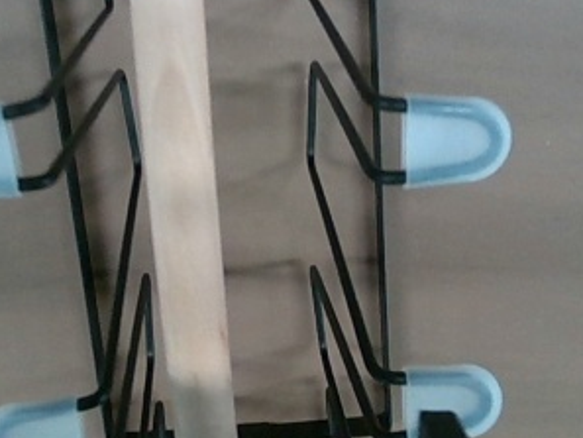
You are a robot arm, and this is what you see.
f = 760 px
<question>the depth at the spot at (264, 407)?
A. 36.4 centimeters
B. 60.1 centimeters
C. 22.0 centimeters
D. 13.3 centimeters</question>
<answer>A. 36.4 centimeters</answer>
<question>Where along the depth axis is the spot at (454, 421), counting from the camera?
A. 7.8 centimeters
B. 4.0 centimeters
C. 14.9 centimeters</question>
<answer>C. 14.9 centimeters</answer>
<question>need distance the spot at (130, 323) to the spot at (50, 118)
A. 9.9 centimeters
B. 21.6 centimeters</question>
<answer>A. 9.9 centimeters</answer>
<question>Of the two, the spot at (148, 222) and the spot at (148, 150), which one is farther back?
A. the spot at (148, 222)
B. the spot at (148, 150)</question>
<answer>A. the spot at (148, 222)</answer>
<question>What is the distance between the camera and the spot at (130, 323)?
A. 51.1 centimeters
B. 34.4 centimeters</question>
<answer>B. 34.4 centimeters</answer>
